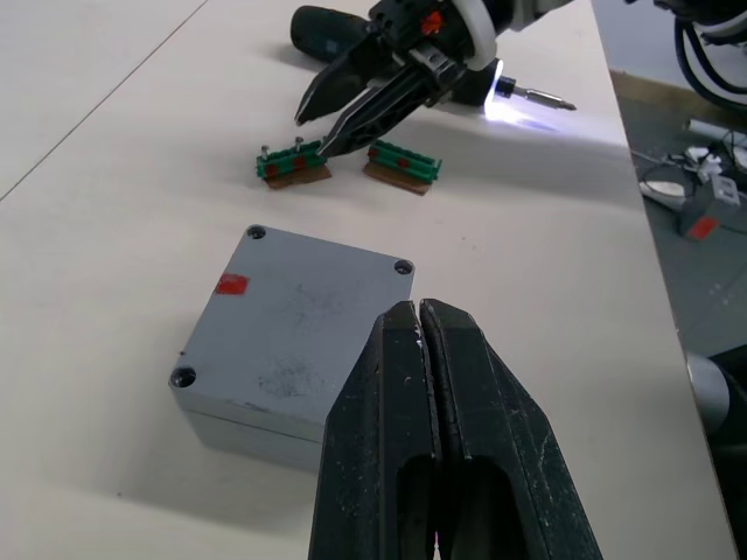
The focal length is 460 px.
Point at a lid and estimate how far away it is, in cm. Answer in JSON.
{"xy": [306, 313], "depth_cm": 16.5}
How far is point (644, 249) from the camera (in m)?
0.302
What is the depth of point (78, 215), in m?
0.258
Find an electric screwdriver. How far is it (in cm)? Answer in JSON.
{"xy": [332, 25], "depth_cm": 35.9}
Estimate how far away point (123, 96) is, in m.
0.331
